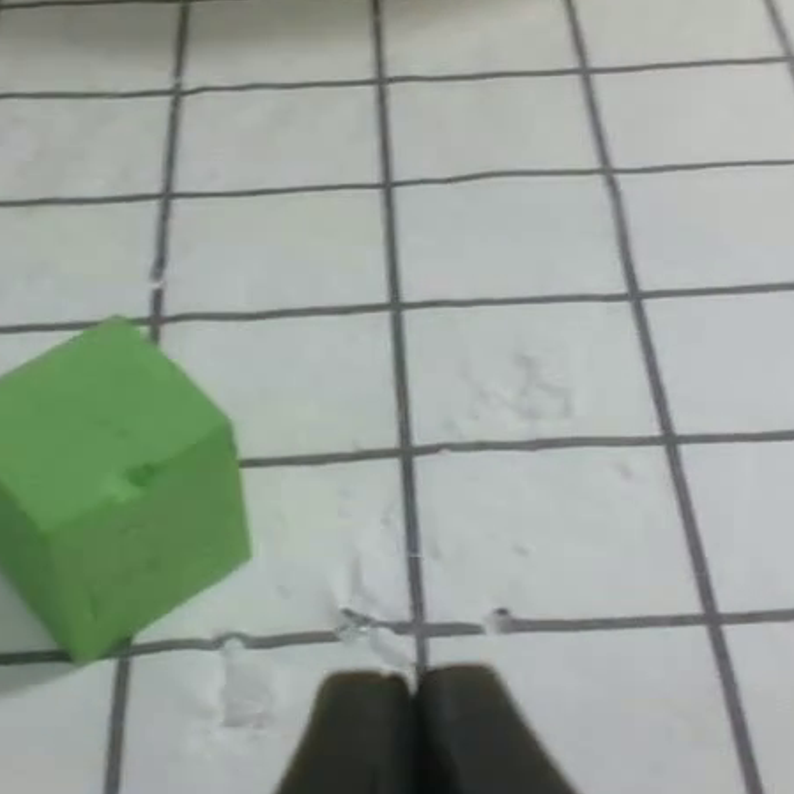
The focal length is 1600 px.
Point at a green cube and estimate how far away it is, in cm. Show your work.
Pixel: (92, 448)
Edges: (27, 363), (182, 602)
Size in the image = √((182 − 27)² + (602 − 363)²) = 285 px
True size ≈ 4.8 cm
Depth = focal length × true size ÷ size in the image = 1600 × 4.8 ÷ 285 = 26.9 cm
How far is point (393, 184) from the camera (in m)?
0.36
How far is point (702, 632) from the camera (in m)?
0.27
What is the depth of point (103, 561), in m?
0.25
